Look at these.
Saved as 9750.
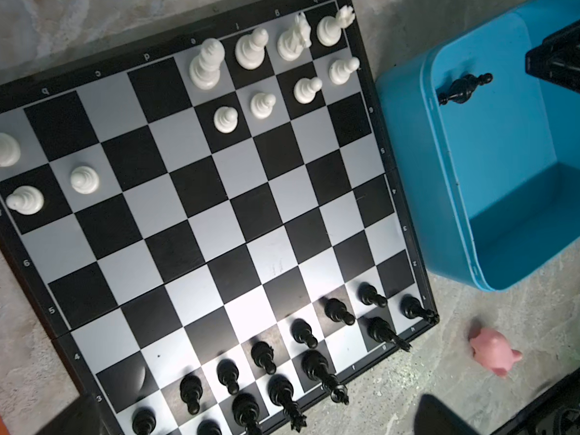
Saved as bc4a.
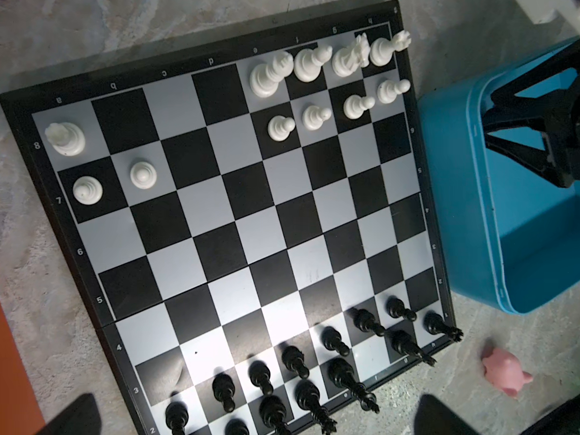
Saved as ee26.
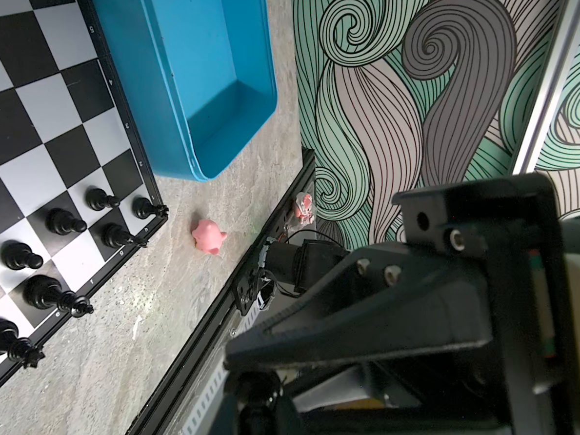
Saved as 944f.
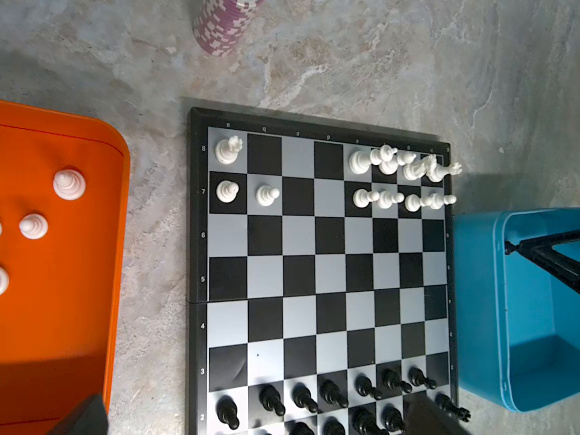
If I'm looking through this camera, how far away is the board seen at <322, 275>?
29.4cm
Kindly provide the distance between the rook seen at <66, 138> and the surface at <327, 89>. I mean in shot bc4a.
17.4cm
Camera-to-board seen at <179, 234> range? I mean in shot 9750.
21.9cm
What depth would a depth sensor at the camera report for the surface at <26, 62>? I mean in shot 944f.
21.4cm
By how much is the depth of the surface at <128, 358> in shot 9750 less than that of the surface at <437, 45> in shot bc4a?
9.0cm
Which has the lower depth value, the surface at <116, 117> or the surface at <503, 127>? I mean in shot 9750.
the surface at <116, 117>
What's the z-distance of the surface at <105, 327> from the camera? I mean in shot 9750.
20.5cm
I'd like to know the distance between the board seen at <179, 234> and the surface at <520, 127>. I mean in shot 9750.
33.9cm
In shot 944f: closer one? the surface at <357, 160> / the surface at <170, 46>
the surface at <170, 46>
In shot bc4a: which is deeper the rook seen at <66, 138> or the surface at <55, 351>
the surface at <55, 351>
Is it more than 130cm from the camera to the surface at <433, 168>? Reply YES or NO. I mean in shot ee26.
NO
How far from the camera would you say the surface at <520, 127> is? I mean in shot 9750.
34.9cm
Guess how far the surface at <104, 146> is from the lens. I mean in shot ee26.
23.5cm
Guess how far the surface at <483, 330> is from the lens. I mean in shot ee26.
9.6cm
